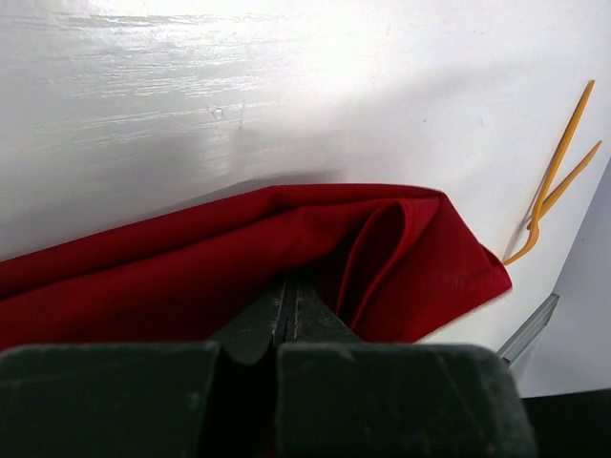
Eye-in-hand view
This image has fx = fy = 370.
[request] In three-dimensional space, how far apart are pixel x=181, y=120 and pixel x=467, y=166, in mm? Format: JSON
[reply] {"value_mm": 183}
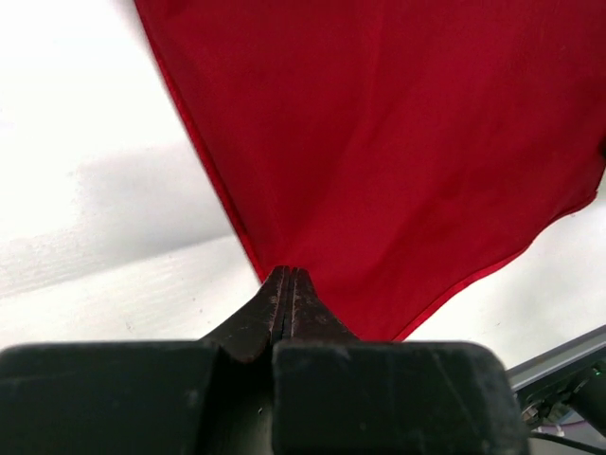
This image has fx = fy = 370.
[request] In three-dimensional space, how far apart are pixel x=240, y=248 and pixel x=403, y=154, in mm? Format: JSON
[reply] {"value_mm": 91}
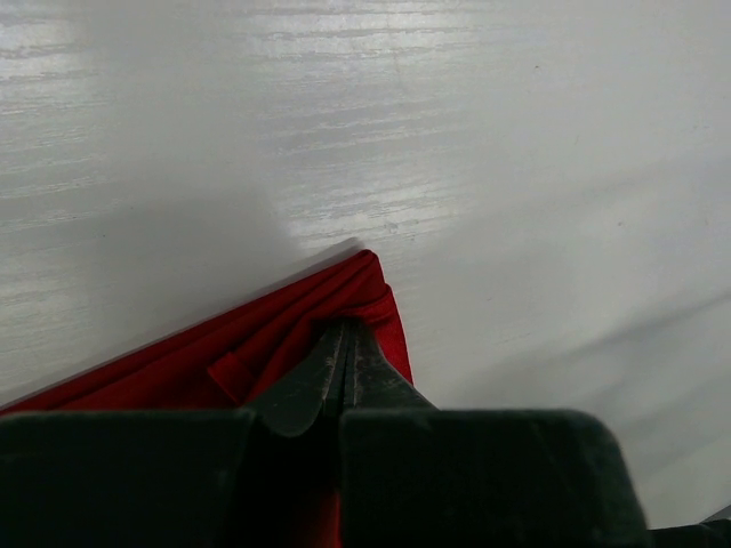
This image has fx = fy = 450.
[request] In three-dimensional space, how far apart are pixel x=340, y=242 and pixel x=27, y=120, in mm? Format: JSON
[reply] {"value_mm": 82}
